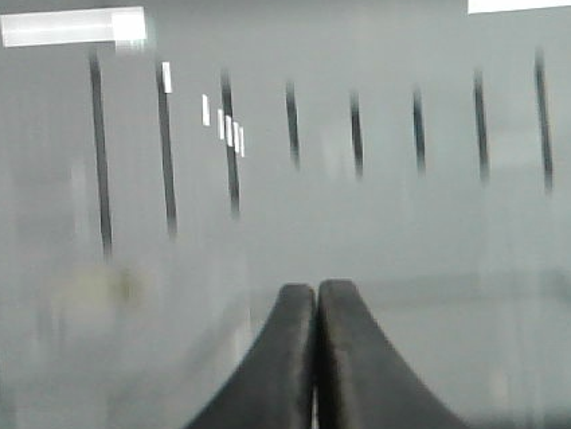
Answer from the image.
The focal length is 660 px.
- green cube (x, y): not in view
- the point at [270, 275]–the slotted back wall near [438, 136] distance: 384 mm
